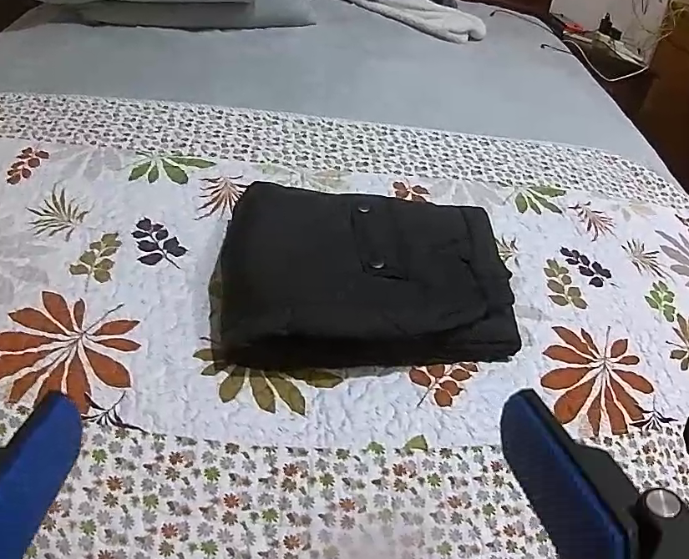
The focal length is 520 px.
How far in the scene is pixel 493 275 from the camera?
56.6 centimetres

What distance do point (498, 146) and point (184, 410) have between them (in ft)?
2.534

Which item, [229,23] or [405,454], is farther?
[229,23]

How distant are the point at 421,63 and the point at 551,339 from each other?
845mm

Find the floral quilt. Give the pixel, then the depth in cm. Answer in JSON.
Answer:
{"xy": [55, 242], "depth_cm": 57.9}

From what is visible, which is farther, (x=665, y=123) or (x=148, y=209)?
(x=665, y=123)

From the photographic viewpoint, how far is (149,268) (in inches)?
23.07

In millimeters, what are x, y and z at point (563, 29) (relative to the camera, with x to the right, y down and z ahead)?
(929, -1006, 1810)

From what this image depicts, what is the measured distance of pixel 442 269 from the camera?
55.9 cm

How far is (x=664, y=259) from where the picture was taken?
0.776 m

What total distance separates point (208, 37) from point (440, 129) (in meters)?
0.611

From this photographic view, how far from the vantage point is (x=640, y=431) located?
0.517 m

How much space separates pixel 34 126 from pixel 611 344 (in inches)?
37.99

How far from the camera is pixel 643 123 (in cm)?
221.7

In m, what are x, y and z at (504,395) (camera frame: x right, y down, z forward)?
(0.175, 0.126, 0.535)

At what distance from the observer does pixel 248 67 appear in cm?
103.2

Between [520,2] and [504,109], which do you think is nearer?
[504,109]

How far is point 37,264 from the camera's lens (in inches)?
21.41
